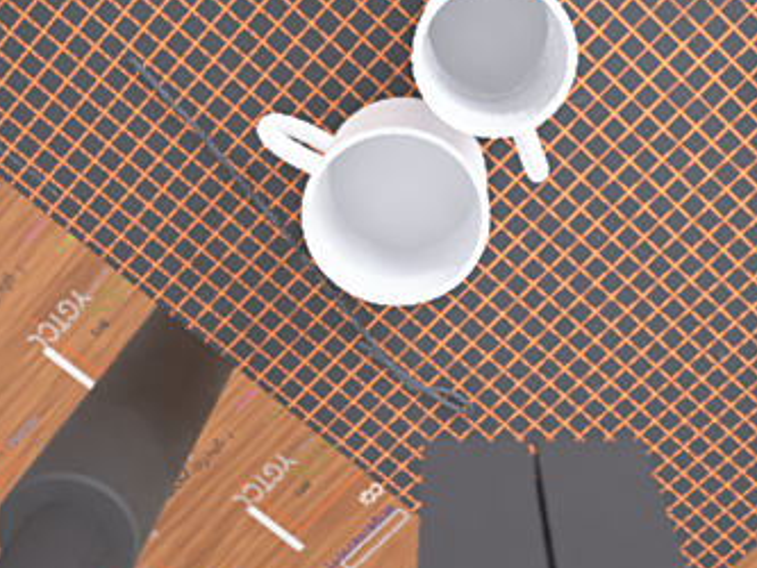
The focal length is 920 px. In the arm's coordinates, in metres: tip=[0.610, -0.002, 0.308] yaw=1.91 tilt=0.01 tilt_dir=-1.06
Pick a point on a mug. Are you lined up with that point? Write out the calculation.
Mug: pixel (494, 55)
Spot straight below the gripper: (477, 53)
Gap right in the picture ≈ 0.009 m
Gap up in the picture ≈ -0.001 m
Picture right, in the arm's axes = (cos(yaw), sin(yaw)) = (cos(1.91), sin(1.91)) = (-0.333, 0.943)
Picture up, in the arm's axes = (-sin(yaw), cos(yaw)) = (-0.943, -0.333)
Move = gap right * picture right + gap up * picture up = 0.009 * (-0.333, 0.943) + (-0.001) * (-0.943, -0.333) = (-0.002, 0.009) m
Target = tip + move = (0.610, -0.002) + (-0.002, 0.009) = (0.608, 0.007) m
Distance to move = sqrt((-0.002)^2 + 0.009^2) = 0.009 m
Lined up (within 0.02 m)? 0.009 < 0.02, so yes
